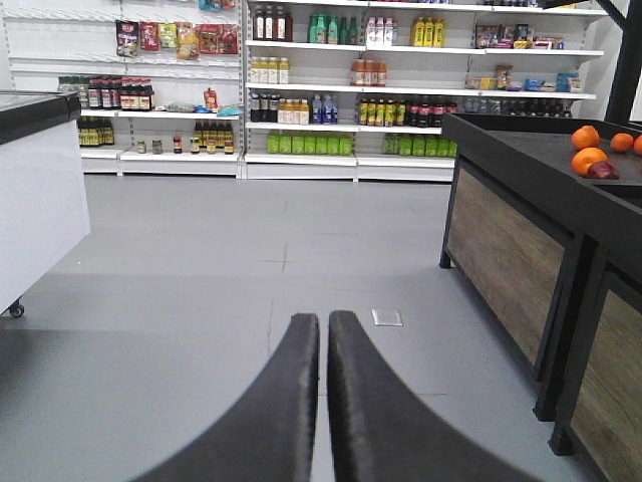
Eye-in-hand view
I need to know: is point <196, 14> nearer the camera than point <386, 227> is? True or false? False
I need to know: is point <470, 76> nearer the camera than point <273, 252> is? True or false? False
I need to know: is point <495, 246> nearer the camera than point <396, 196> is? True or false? True
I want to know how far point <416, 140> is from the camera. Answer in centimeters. 410
